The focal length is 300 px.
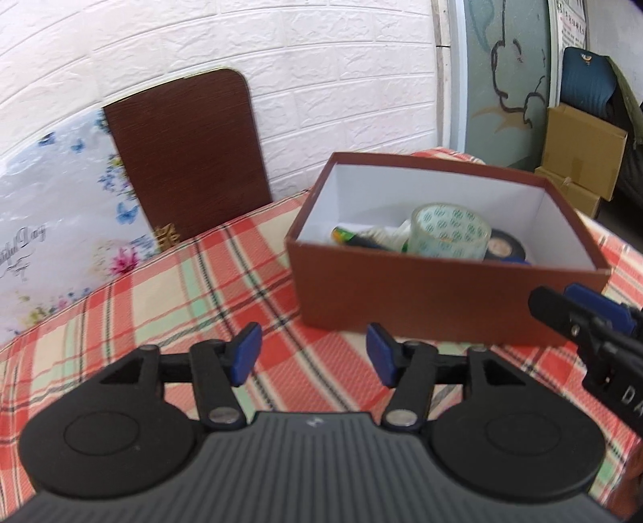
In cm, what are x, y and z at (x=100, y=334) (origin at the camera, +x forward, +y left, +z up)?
(30.5, 27.2, -9.6)

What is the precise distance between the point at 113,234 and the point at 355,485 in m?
0.46

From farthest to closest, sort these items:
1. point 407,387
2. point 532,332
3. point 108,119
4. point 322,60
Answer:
point 322,60 > point 108,119 > point 532,332 > point 407,387

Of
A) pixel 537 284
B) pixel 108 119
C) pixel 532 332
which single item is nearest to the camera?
pixel 537 284

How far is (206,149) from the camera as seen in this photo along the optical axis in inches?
15.80

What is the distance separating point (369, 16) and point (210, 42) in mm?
314

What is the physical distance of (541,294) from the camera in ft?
0.36

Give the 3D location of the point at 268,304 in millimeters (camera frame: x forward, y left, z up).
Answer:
(324, 48, -50)

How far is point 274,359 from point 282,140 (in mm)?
368

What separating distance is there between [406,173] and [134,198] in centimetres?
37.4

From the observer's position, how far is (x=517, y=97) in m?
0.78

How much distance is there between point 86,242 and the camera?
0.35 m

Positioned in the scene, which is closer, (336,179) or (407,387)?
(407,387)

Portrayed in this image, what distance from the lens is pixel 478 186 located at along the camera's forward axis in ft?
1.06

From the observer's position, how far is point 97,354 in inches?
11.06

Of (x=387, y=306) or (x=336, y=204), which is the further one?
(x=336, y=204)

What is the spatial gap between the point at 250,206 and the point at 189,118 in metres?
0.18

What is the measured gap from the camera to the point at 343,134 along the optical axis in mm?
545

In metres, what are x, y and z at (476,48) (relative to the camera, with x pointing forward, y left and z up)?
(0.571, -0.447, 0.575)

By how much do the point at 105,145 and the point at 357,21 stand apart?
0.48m

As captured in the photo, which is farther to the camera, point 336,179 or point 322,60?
point 322,60

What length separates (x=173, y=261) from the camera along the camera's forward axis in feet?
1.31

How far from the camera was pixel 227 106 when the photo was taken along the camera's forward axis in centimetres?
38.7
